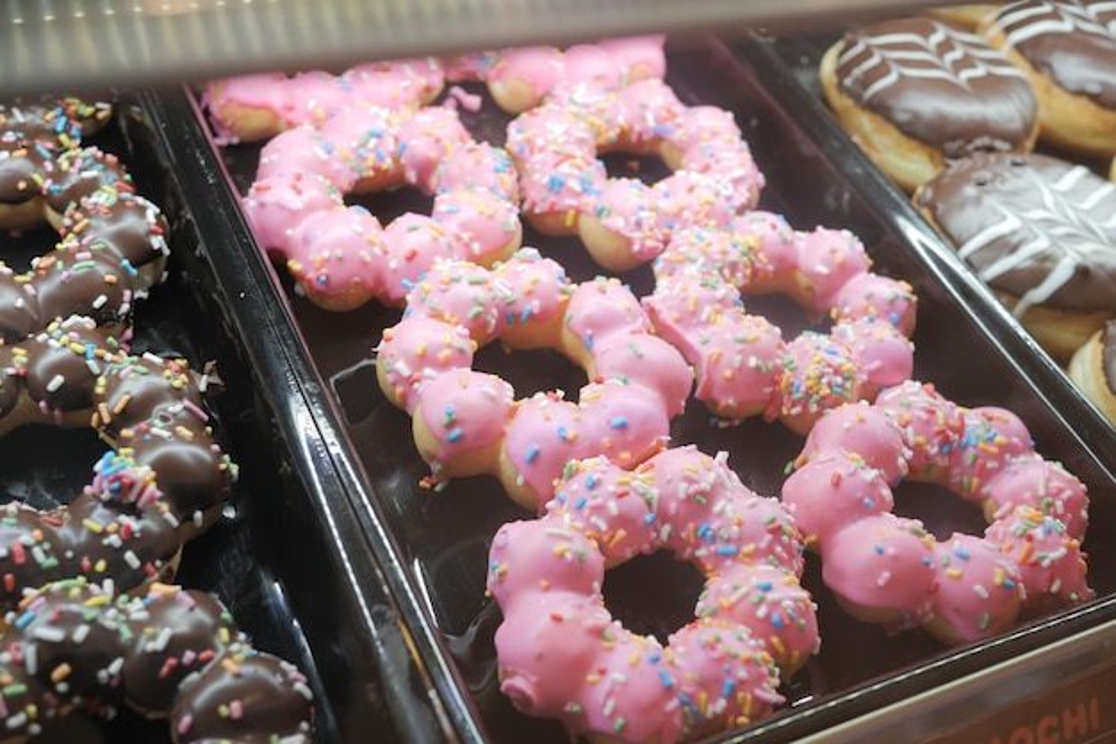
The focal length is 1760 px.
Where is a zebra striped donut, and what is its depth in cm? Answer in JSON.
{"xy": [926, 97], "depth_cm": 62.7}
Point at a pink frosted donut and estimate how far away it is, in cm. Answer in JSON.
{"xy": [544, 416], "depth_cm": 49.6}
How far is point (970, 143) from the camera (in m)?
0.624
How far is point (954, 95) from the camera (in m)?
0.630
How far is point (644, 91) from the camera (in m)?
0.610
